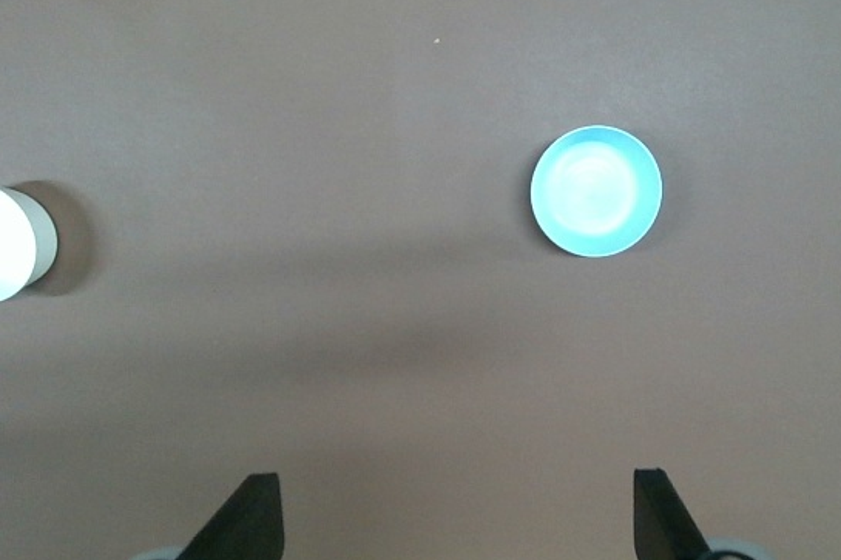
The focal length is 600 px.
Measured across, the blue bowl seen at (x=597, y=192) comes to 12.5 centimeters.
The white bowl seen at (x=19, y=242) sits 54.8 centimeters from the camera.
